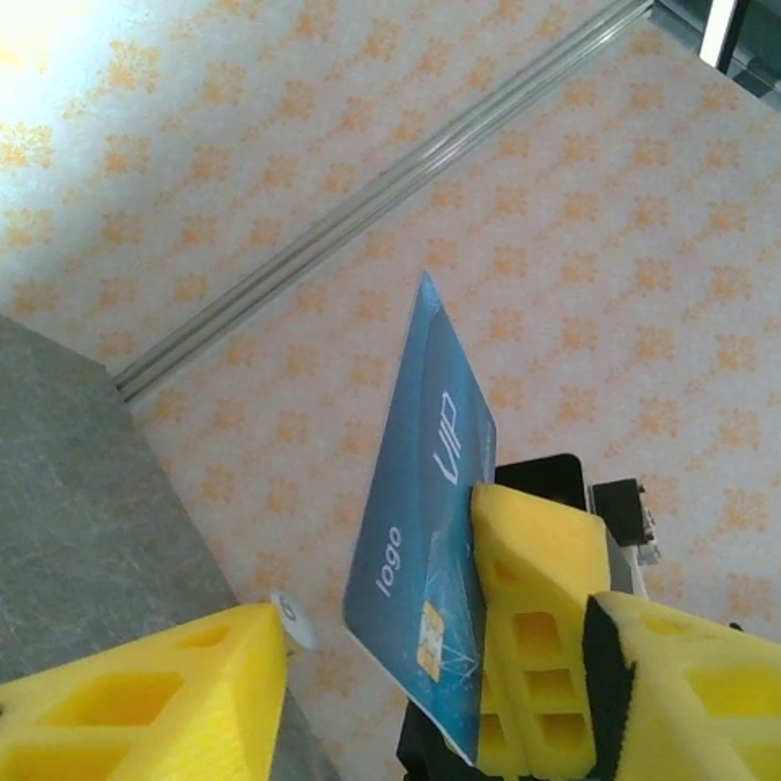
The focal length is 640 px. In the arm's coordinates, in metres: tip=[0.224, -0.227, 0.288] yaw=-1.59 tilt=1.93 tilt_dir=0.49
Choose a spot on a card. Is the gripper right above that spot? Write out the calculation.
Card: pixel (417, 521)
Spot straight below the gripper: (411, 653)
Error right in the image ≈ -0.015 m
Error up in the image ≈ 0.012 m
Image right, in the arm's axes = (cos(yaw), sin(yaw)) = (cos(-1.59), sin(-1.59)) = (-0.019, -1.000)
Image up, in the arm's axes = (-sin(yaw), cos(yaw)) = (1.000, -0.019)
Move = error right · image right + error up · image up = -0.015 · (-0.019, -1.000) + 0.012 · (1.000, -0.019) = (0.012, 0.015) m
Target = tip + move = (0.224, -0.227) + (0.012, 0.015) = (0.236, -0.212) m
Distance to move = √(0.012² + 0.015²) = 0.019 m
Lined up (within 0.02 m)? 0.019 < 0.02, so yes
